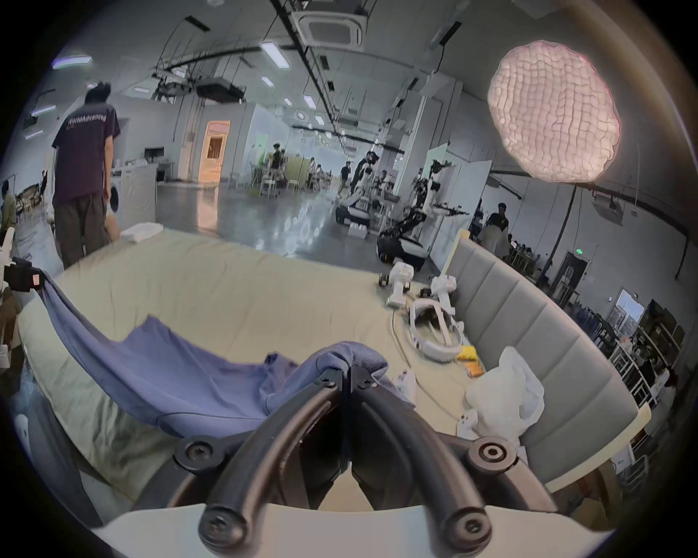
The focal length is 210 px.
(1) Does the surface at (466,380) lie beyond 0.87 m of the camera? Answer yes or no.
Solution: No
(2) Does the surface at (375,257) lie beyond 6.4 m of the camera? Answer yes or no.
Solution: No
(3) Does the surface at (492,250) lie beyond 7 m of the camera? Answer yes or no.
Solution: No
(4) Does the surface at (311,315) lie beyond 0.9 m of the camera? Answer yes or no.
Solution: No
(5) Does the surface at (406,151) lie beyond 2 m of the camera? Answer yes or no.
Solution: Yes
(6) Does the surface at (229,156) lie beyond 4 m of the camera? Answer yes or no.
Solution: Yes
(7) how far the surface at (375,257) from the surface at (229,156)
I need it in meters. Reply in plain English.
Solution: 6.16 m
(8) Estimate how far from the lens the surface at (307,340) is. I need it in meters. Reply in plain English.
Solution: The depth is 0.59 m.
